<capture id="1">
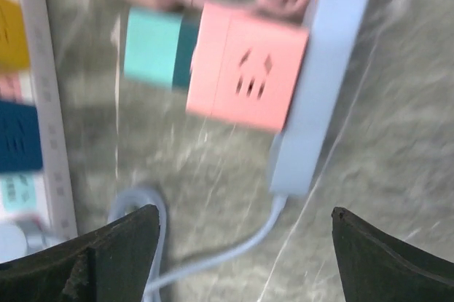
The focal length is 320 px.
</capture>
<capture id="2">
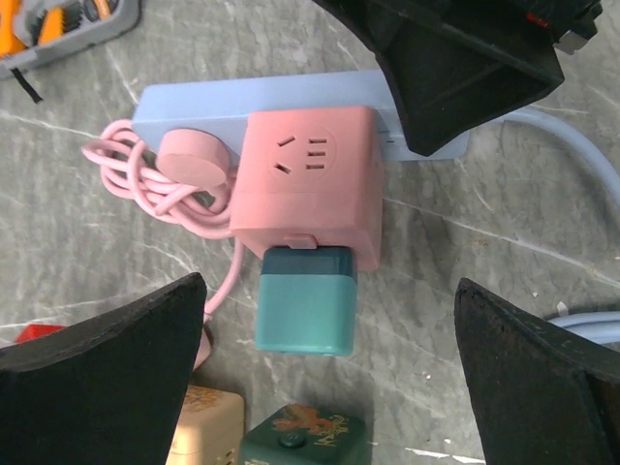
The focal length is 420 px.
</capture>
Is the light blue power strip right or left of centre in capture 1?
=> right
